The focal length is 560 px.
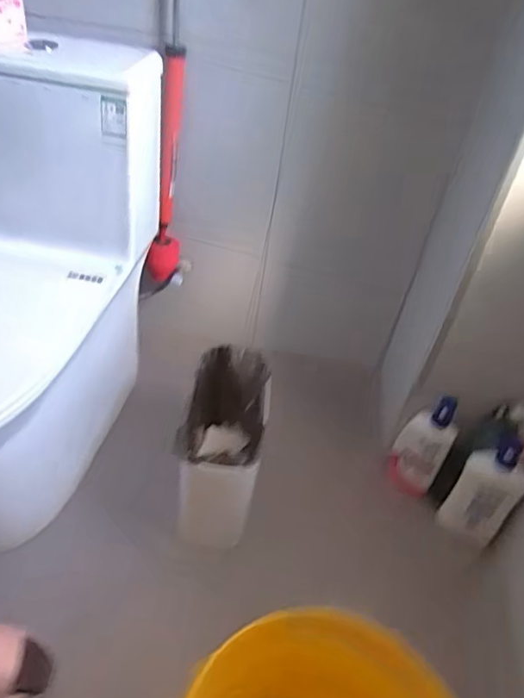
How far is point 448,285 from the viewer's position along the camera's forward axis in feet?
4.14

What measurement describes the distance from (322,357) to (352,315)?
133 mm

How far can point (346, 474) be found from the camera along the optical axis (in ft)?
4.30

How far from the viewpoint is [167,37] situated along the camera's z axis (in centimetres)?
110.1

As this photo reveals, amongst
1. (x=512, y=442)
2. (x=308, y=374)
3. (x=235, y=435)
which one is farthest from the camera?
(x=308, y=374)

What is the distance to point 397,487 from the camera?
125.1 cm

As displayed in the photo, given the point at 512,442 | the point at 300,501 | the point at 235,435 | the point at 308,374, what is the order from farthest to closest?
1. the point at 308,374
2. the point at 300,501
3. the point at 235,435
4. the point at 512,442

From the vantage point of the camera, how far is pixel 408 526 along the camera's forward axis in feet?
3.91

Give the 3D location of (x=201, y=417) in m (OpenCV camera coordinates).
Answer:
(-0.129, 0.144, 1.194)

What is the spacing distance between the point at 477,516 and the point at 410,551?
15.0cm

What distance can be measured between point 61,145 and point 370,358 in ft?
2.81

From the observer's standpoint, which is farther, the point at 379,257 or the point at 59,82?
the point at 379,257

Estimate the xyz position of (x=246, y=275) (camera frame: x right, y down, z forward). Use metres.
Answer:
(-0.039, -0.181, 1.362)

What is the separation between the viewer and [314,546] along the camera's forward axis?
4.025 feet

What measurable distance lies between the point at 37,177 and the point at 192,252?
0.43 m

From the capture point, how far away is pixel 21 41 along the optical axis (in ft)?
3.17

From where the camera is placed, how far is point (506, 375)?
44.65 inches

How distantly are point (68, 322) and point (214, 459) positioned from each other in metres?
0.38

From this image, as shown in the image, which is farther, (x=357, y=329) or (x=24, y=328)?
(x=357, y=329)

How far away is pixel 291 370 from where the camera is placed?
1464mm

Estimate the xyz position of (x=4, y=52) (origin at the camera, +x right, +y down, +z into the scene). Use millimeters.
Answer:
(-459, -528, 957)

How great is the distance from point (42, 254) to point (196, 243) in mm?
399

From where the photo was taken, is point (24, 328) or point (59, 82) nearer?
point (59, 82)
